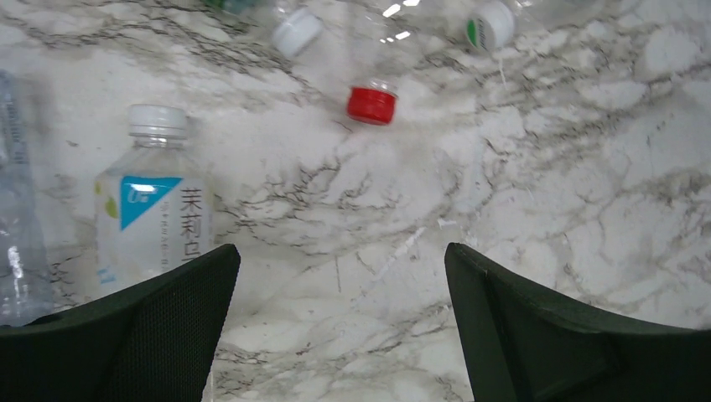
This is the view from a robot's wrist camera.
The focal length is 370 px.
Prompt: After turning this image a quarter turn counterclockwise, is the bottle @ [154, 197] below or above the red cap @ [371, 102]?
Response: Below

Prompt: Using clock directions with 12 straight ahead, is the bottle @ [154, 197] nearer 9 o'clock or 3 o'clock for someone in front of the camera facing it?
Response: 3 o'clock

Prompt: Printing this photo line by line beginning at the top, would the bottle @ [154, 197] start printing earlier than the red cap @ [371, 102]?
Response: No

